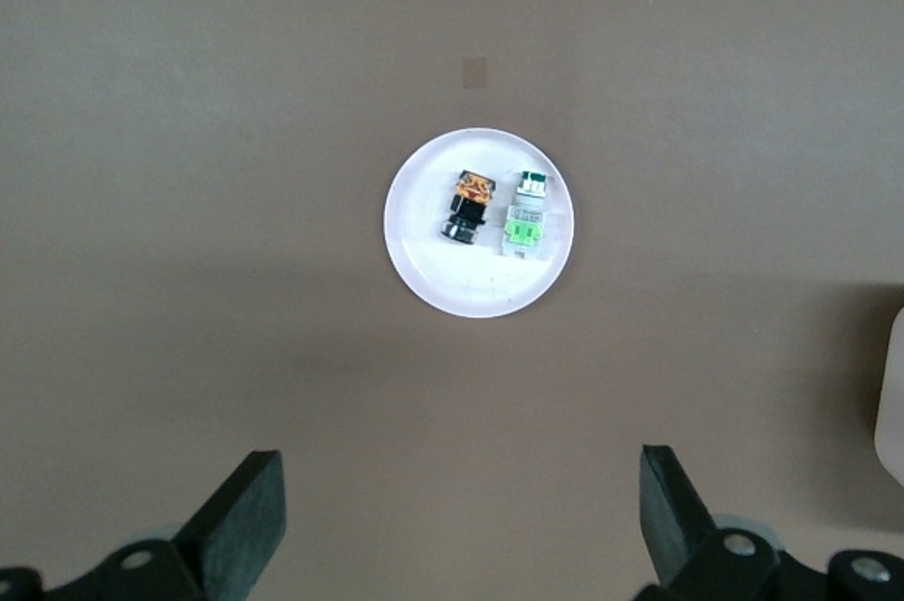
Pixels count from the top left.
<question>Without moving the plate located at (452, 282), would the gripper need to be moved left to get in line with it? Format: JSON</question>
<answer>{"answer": true}</answer>
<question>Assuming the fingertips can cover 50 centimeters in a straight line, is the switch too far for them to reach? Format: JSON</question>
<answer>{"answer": false}</answer>
